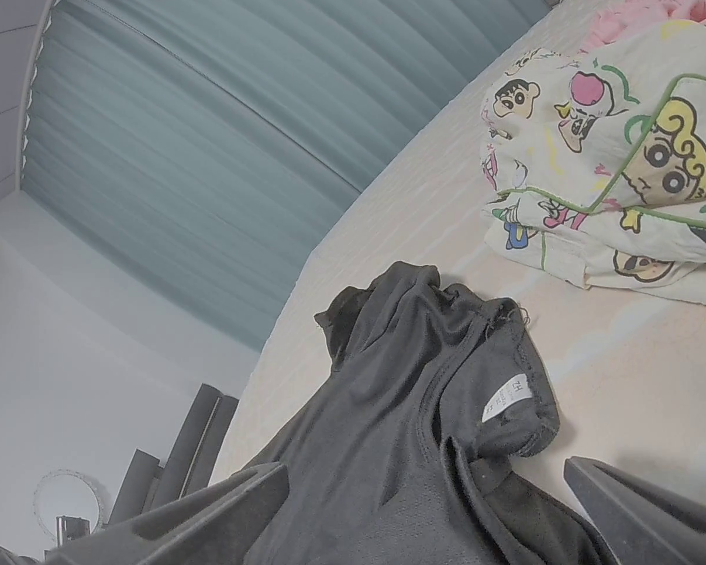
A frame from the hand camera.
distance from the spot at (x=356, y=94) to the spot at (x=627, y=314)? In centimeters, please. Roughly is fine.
154

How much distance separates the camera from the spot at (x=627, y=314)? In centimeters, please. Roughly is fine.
11

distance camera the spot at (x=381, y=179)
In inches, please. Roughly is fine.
43

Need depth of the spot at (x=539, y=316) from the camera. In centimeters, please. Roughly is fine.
16

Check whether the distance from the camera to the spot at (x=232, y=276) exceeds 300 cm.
nope

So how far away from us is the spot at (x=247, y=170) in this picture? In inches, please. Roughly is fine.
66

